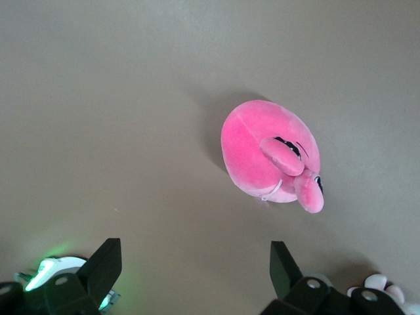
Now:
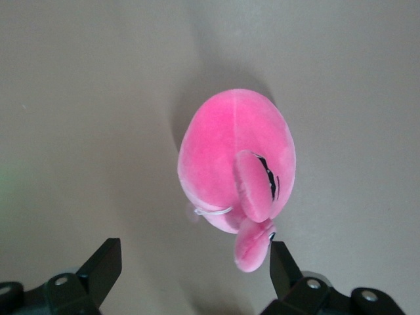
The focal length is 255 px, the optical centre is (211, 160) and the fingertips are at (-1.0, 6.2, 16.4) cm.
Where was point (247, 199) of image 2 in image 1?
[282, 164]
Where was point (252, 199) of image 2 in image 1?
[284, 162]
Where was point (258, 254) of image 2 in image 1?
[315, 195]
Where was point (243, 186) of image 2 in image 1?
[274, 158]
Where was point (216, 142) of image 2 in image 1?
[244, 147]
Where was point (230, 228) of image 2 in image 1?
[290, 194]
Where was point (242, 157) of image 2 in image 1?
[263, 144]
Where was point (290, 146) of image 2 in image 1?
[292, 118]
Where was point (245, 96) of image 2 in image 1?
[243, 108]
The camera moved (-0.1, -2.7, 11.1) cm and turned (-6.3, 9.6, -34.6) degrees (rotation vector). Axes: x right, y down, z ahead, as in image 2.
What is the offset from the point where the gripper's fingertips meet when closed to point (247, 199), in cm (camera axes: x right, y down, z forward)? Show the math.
Same point in image 1: (282, 164)
Lens distortion: small
Corrected for the turn = (282, 164) rotated by (6.3, -9.6, 34.6) degrees = (234, 164)
Parallax in y = 164 - 199 = -35 px
Pixels from centre = 164 - 160 = 4 px
Depth = (focal length * move down - pixels from centre * move ahead) / parallax = (255 * (-2.7) - 4 * 11.1) / (-35) = (-688.5 - 44.4) / (-35) = -732.9 / (-35) = 20.9 cm
Right of the camera = (x - centre x) * depth / focal length = (247 - 211) * 20.9 / 255 = 3.0 cm
Down from the camera = (y - centre y) * depth / focal length = (199 - 160) * 20.9 / 255 = 3.2 cm
Offset = (right, down, depth) - fingertips = (3.0, 3.2, 20.9) - (-1.0, 6.2, 16.4) = (4.0, -3.0, 4.5) cm
Between the fingers? no
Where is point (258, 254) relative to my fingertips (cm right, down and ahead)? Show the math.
Same point in image 1: (315, 195)
Lens distortion: small
Corrected for the turn = (315, 195) rotated by (6.3, -9.6, 34.6) degrees = (242, 205)
Parallax in y = 205 - 254 = -49 px
Pixels from centre = 205 - 160 = 45 px
Depth = (focal length * move down - pixels from centre * move ahead) / parallax = (255 * (-2.7) - 45 * 11.1) / (-49) = (-688.5 - 499.5) / (-49) = -1188 / (-49) = 24.2 cm
Right of the camera ~ 4.4 cm
Down from the camera ~ 9.1 cm
Offset = (right, down, depth) - fingertips = (4.4, 9.1, 24.2) - (-1.0, 6.2, 16.4) = (5.4, 2.9, 7.8) cm
Between the fingers? no
